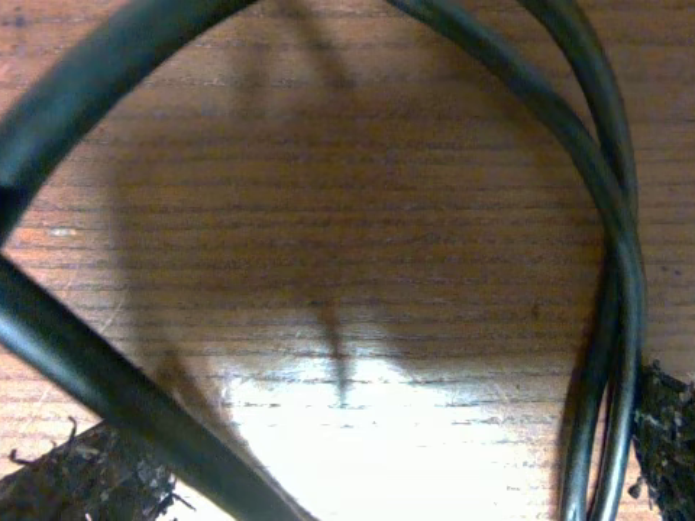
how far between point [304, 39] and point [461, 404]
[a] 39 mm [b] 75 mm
b
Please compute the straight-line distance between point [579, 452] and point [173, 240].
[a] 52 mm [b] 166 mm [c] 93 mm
c
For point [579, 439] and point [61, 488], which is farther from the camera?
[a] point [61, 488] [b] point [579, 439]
b
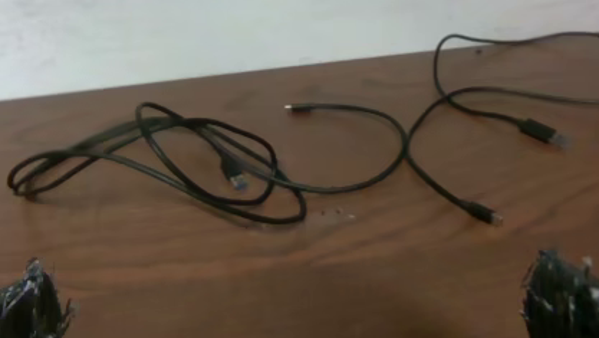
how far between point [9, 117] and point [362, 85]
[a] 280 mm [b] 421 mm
b
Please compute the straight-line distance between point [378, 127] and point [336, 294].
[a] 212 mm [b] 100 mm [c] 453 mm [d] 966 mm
a
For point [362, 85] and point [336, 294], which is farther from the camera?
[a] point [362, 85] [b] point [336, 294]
a
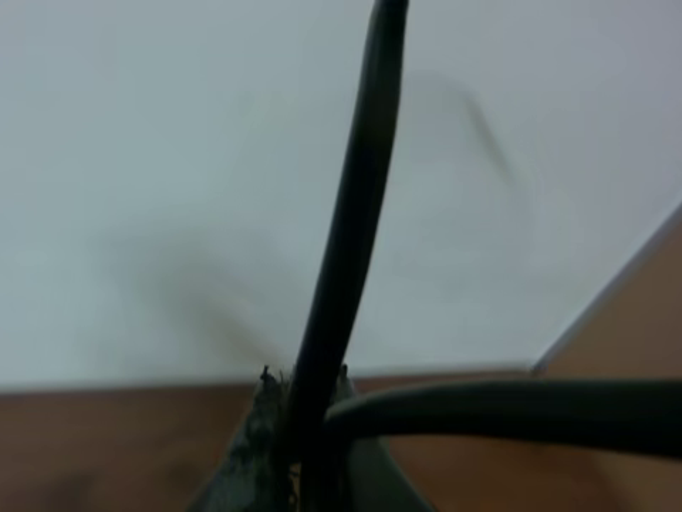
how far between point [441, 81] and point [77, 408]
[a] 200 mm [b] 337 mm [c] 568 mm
b
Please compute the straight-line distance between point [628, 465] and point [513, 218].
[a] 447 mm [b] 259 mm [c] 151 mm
b
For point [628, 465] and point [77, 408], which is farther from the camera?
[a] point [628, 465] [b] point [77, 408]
a
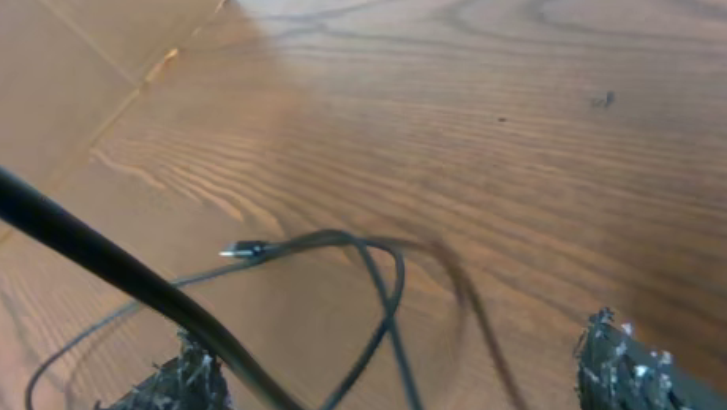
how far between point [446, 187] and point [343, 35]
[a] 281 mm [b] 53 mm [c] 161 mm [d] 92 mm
a
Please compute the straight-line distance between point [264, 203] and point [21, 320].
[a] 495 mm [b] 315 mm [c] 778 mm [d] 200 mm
b
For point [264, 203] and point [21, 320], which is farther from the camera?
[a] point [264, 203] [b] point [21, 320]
b
